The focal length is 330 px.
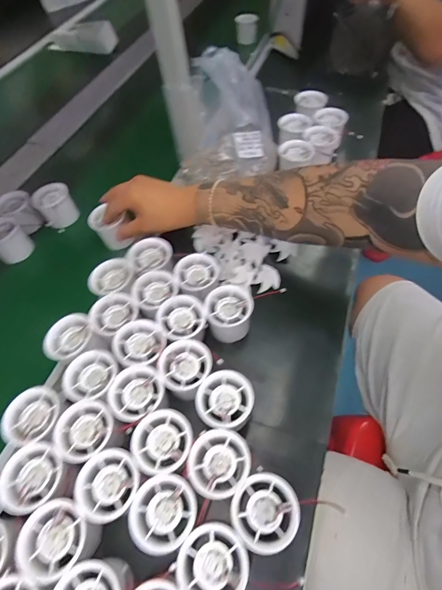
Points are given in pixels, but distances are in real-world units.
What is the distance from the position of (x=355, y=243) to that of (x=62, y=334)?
1.175 ft

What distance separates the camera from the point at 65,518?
0.987 feet

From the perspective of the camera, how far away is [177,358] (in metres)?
0.375

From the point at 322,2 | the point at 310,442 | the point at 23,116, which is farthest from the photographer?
the point at 23,116

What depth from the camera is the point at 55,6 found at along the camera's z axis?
121.5 cm

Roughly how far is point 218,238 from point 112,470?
33.0 cm

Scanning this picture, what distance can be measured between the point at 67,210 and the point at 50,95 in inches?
30.51

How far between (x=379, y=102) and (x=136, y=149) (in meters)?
1.435

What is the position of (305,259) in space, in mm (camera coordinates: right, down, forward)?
(126, -52, 491)

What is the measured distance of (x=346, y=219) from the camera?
350 mm

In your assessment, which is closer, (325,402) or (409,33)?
(325,402)

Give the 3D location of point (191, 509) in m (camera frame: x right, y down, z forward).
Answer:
(-0.026, 0.191, 0.296)

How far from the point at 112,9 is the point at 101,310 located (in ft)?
3.030

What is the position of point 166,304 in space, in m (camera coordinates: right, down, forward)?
(-0.067, 0.011, 0.404)

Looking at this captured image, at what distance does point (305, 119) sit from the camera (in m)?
0.605

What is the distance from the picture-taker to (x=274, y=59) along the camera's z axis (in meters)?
0.896

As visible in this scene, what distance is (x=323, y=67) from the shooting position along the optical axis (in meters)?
0.819

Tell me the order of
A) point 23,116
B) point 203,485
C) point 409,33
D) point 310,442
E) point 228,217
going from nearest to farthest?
point 203,485
point 310,442
point 228,217
point 409,33
point 23,116

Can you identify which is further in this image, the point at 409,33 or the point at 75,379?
the point at 409,33

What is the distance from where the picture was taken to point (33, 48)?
3.237 feet

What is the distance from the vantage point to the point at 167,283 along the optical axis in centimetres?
42.9

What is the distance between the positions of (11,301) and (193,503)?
60.0 cm

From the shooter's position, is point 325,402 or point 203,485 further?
point 325,402
